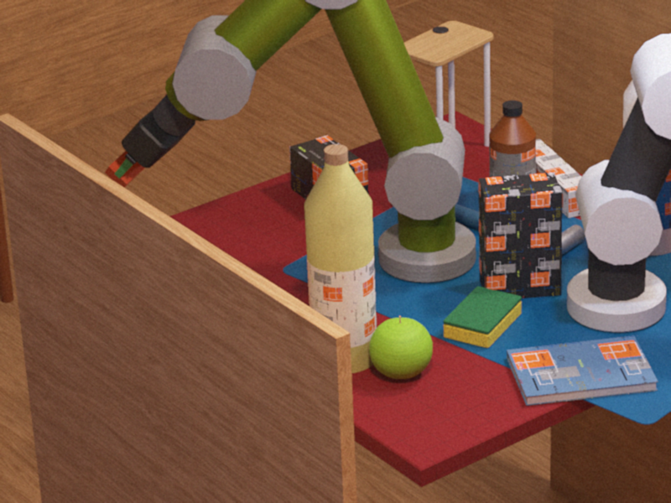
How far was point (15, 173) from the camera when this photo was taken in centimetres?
332.9

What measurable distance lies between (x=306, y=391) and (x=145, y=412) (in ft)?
1.47

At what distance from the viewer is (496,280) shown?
129.33 inches

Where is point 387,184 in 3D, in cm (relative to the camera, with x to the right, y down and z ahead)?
(7.2, -9.3, 329.2)

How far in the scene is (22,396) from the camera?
15.509 feet

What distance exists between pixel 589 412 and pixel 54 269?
124.3cm

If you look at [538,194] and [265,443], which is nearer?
[265,443]

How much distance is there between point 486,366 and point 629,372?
0.19 m

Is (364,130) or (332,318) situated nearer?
(332,318)

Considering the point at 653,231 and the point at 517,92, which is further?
the point at 517,92

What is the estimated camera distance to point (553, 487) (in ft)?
14.33

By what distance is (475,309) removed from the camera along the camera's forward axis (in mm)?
3227

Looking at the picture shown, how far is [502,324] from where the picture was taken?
3215 mm

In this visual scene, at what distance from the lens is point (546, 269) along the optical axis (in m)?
3.29

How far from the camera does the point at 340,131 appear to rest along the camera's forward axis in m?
5.74

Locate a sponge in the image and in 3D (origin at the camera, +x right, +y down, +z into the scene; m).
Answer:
[482,317], at (0.199, 0.089, 3.209)

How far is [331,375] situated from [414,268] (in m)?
0.57

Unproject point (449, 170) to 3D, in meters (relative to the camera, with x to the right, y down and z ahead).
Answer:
(0.157, -0.112, 3.273)
